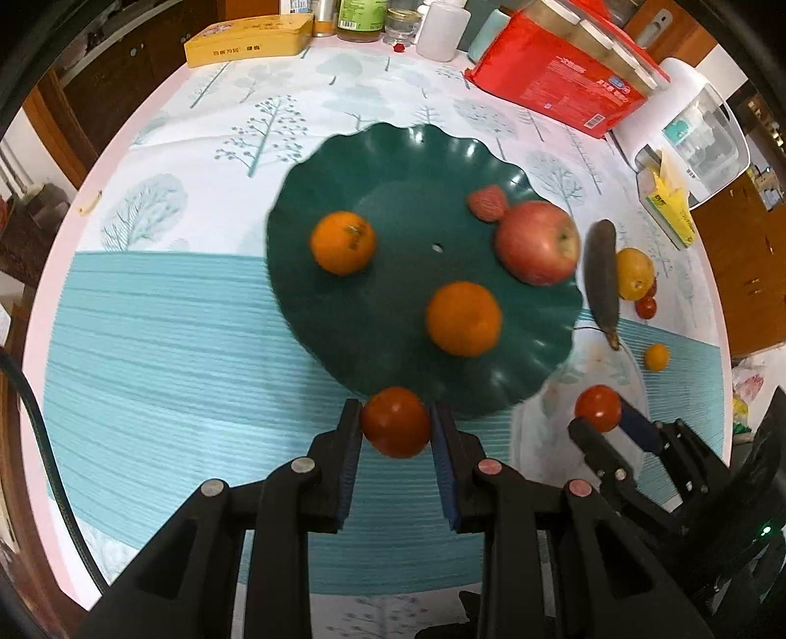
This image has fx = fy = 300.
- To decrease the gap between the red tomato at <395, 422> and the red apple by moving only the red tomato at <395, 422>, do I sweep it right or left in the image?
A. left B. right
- B
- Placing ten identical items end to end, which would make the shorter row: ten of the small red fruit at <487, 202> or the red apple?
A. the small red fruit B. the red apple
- A
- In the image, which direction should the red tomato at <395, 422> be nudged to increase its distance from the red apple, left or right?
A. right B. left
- B
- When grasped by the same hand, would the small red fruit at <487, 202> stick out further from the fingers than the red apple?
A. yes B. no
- B
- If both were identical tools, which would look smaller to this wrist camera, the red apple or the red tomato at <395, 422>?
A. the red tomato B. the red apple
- B
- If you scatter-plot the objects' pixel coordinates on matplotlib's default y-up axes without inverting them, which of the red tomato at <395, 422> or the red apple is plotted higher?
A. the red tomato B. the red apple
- A
